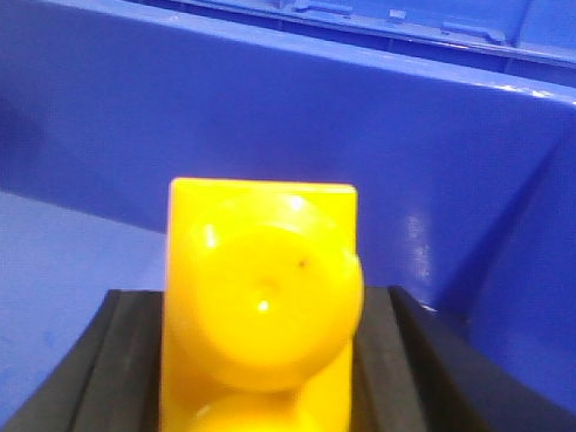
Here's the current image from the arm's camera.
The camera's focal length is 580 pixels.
From the camera's point of view, how much farther is pixel [63, 216] than pixel [128, 124] (cm)? 5.9
Please report the distance between the lens and pixel [191, 301]. Use cm. 8.0
Which is more close to camera, pixel [267, 238] or pixel [101, 11]? pixel [267, 238]
Depth to pixel [120, 411], please. Use cm. 8.3
